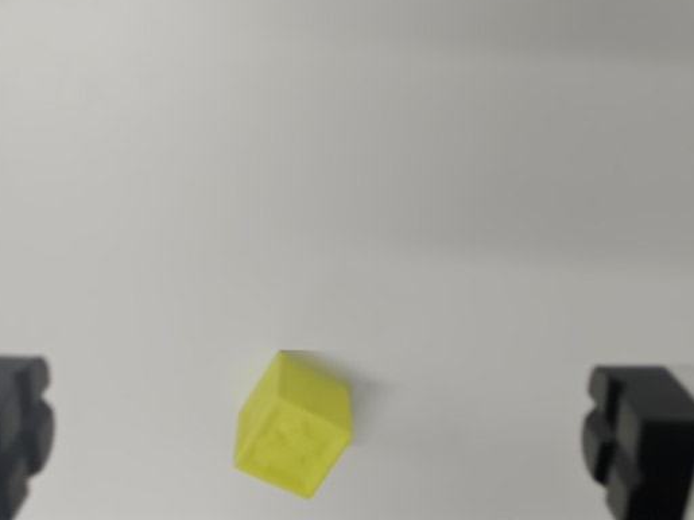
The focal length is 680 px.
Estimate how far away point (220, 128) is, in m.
0.407
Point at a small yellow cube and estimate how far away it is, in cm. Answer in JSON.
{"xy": [294, 426], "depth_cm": 41.1}
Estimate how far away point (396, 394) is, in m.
0.469
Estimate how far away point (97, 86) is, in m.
0.397
